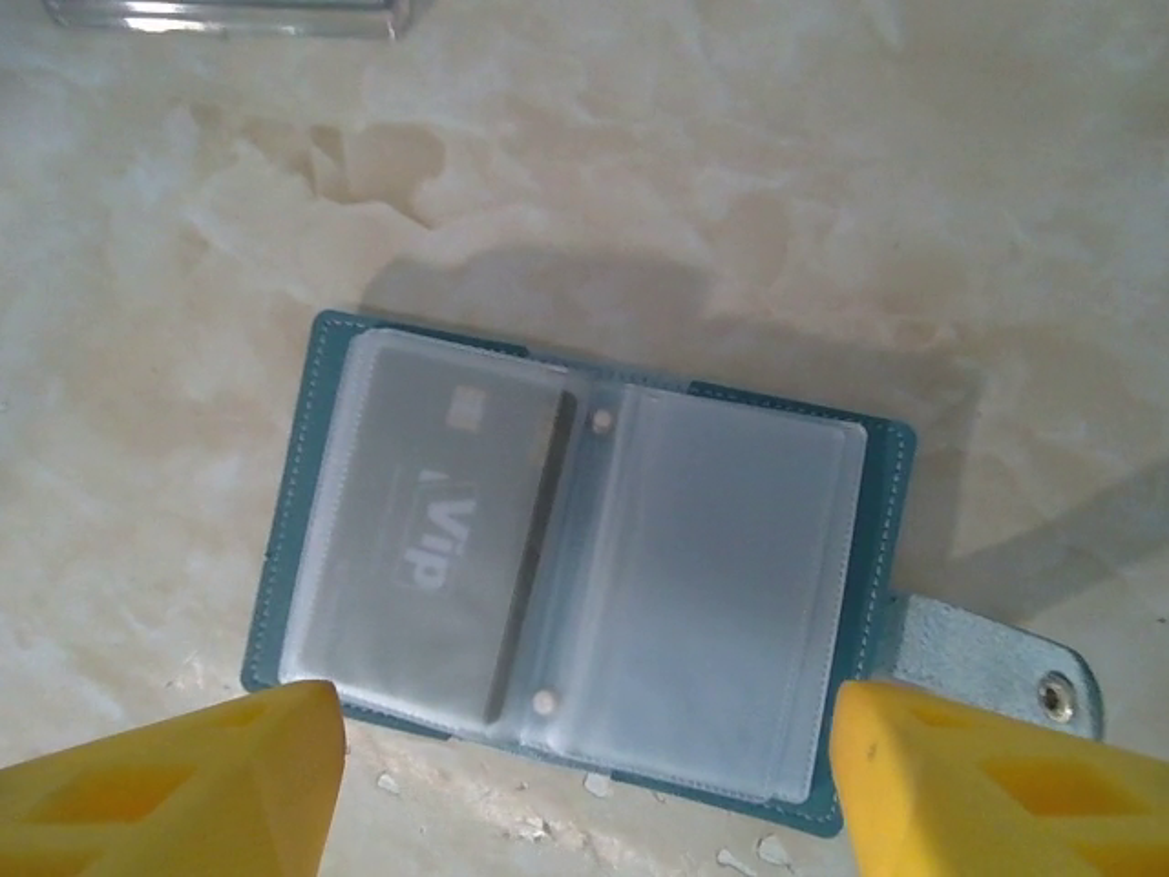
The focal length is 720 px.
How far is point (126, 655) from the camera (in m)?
0.196
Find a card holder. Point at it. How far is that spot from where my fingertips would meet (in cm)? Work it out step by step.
Where the fingertips would meet: at (589, 717), depth: about 9.3 cm
Card holder: at (614, 570), depth: about 18.1 cm
Forward = object depth - fingertip depth = 18.1 - 9.3 = 8.8 cm
Right of the fingertips: about 0.7 cm
Down from the fingertips: about -0.4 cm
Distance = sqrt(forward^2 + right^2 + down^2) = sqrt(8.8^2 + 0.7^2 + (-0.4)^2) = 8.8 cm
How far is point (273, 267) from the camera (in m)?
0.200
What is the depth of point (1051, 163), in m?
0.188
